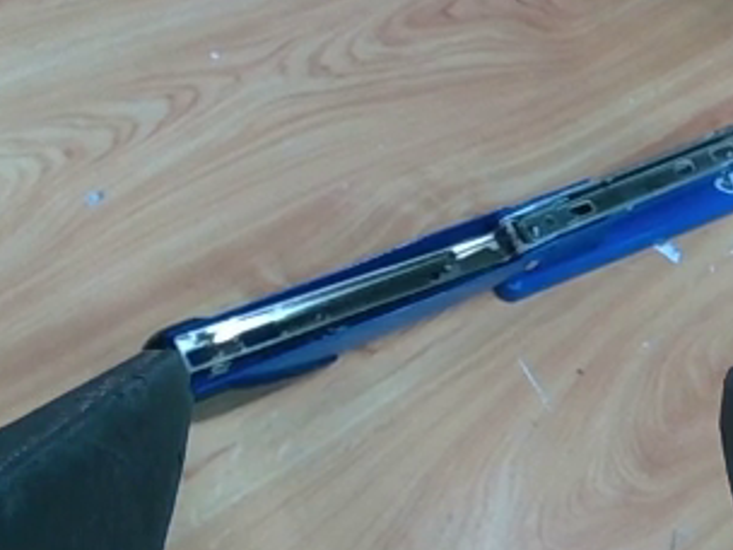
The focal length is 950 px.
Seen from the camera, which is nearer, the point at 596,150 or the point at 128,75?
the point at 128,75

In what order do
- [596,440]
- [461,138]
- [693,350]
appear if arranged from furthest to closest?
[461,138]
[693,350]
[596,440]

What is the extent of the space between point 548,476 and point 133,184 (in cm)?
18.6

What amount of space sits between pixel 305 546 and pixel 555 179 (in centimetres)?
18.8

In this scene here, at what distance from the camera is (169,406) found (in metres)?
0.14

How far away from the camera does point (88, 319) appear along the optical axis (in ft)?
1.08

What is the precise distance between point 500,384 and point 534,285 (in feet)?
0.14

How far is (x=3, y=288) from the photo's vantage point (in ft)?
1.08

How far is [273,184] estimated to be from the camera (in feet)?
1.22

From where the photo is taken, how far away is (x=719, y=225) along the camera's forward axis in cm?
41.0

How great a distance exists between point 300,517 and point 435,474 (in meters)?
0.05

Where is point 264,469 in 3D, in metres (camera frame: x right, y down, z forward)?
(-0.034, 0.064, 0.318)

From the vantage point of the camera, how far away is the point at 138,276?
34.1 centimetres

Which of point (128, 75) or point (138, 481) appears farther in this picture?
point (128, 75)

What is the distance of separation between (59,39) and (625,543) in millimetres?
289

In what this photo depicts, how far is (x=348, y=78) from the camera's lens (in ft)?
1.32

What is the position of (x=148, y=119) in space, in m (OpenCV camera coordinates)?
(-0.084, -0.060, 0.372)

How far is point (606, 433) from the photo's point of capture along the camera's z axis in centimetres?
35.0

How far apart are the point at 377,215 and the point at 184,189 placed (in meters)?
0.07

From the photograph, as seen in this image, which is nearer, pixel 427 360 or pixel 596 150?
pixel 427 360

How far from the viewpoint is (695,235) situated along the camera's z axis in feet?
1.33

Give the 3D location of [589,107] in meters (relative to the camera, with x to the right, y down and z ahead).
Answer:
(0.103, -0.077, 0.426)

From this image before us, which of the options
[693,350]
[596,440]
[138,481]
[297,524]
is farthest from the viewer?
[693,350]
